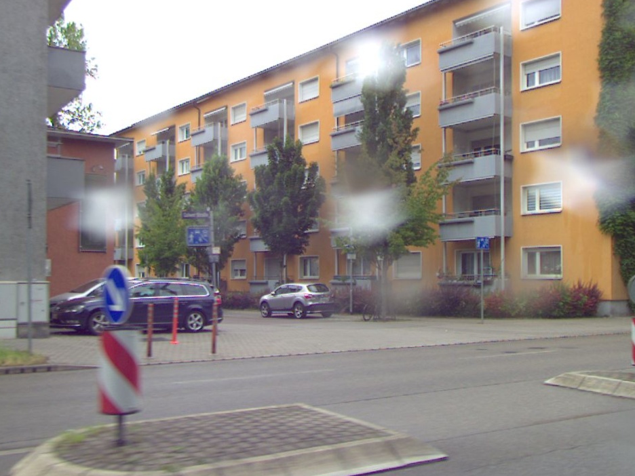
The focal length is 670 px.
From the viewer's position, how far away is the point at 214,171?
150ft

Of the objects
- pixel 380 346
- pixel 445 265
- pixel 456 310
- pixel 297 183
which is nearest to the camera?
pixel 380 346

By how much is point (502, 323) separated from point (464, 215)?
1150cm

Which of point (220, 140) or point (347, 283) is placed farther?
point (220, 140)

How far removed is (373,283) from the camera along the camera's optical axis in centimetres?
3163

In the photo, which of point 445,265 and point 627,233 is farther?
point 445,265

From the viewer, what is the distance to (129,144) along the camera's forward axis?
213ft

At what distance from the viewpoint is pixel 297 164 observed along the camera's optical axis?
38965 millimetres

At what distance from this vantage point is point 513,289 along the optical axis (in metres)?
29.4

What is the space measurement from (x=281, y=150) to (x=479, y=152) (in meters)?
12.9

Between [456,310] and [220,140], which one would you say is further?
[220,140]

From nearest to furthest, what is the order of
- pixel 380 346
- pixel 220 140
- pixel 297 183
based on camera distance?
pixel 380 346, pixel 297 183, pixel 220 140

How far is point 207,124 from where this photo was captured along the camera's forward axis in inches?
1954

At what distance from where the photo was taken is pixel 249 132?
157ft

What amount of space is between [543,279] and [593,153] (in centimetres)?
563

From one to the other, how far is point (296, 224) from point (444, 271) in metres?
10.1

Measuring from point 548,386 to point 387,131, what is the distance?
25061mm

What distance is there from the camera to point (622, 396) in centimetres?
883

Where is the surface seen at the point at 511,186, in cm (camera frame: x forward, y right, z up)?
(3246, 898, 229)

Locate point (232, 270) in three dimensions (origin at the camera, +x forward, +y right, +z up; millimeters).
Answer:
(49613, -6430, -2333)

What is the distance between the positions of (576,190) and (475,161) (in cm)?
464

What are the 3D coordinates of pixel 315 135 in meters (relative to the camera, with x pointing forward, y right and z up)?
(43.01, -0.25, 6.27)

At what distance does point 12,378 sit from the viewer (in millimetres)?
8745
